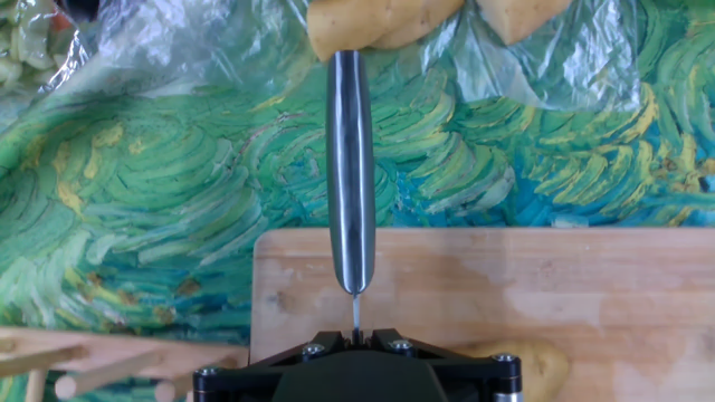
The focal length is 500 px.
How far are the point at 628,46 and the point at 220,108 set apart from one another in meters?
0.27

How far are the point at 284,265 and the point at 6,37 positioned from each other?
21.5 centimetres

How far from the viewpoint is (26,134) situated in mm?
298

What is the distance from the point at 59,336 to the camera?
300 mm

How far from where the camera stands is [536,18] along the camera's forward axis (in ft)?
1.08

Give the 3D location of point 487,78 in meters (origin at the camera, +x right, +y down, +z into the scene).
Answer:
(0.082, -0.086, 0.332)

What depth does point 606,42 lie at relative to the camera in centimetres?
33.8

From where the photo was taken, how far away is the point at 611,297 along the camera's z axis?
296 millimetres

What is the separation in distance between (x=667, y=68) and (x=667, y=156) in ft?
0.20

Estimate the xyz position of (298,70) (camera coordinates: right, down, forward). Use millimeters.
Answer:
(-42, -91, 334)

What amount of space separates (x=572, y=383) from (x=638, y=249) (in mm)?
88

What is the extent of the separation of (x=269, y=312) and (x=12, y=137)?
182mm

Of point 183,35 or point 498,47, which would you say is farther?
point 498,47

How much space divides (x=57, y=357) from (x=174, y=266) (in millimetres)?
78

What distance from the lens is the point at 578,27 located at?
1.113ft

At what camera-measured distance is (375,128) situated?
12.97 inches

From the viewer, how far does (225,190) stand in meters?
0.32

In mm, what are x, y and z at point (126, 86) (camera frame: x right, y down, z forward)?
(-146, -76, 314)

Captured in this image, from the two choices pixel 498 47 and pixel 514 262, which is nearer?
pixel 514 262

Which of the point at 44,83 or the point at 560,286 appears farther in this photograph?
the point at 44,83

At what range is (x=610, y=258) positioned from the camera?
0.981 ft
